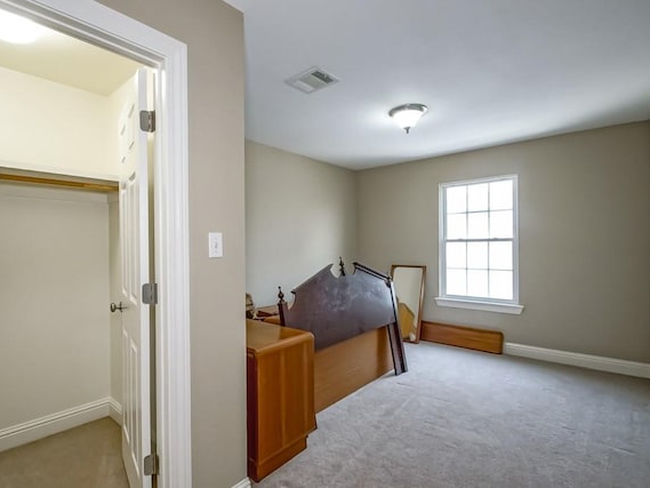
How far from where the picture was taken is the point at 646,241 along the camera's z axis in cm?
346

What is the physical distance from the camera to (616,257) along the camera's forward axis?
3587mm

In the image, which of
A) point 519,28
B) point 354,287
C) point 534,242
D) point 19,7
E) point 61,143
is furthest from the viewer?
point 534,242

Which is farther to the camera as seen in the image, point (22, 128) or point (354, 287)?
point (354, 287)

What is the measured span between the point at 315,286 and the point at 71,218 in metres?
1.85

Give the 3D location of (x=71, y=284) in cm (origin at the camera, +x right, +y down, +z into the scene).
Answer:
(-182, 29, 239)

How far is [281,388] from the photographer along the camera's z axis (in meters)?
2.00

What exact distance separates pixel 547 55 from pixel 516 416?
2.52m

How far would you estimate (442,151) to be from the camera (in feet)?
14.7

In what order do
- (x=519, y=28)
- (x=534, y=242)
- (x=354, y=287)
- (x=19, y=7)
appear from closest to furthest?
(x=19, y=7)
(x=519, y=28)
(x=354, y=287)
(x=534, y=242)

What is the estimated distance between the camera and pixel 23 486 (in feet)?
5.86

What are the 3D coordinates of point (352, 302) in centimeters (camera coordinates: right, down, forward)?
(23, 51, 301)

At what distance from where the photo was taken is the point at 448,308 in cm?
461

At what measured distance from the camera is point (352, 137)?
151 inches

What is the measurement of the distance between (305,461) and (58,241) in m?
2.21

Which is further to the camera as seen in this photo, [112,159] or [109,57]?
[112,159]

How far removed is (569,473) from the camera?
1.99 meters

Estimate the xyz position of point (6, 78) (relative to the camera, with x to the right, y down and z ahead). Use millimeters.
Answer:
(-2036, -1057, 2105)

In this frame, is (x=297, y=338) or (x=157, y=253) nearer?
(x=157, y=253)

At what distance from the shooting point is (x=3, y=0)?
105cm

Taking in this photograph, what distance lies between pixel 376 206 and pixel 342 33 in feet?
11.3

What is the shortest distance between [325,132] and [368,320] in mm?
1973

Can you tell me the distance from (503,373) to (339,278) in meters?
2.03
